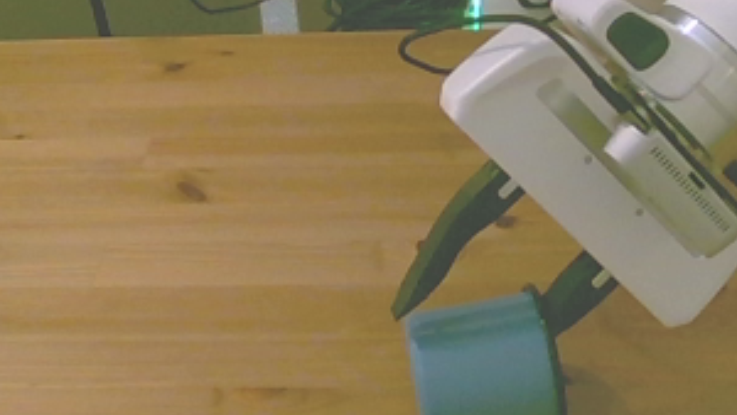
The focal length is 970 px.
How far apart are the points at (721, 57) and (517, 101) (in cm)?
10.4
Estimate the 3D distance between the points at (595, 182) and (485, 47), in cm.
9.3
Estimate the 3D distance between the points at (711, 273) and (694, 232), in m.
0.027
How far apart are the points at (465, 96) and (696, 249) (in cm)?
16.4
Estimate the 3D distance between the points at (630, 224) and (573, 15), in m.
0.121
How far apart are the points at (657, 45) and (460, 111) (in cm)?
10.4
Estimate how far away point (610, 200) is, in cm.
51.9
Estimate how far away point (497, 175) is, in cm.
51.2
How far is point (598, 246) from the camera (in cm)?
52.5
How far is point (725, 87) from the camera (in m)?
0.487
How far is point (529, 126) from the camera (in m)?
0.501
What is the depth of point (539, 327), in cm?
53.8
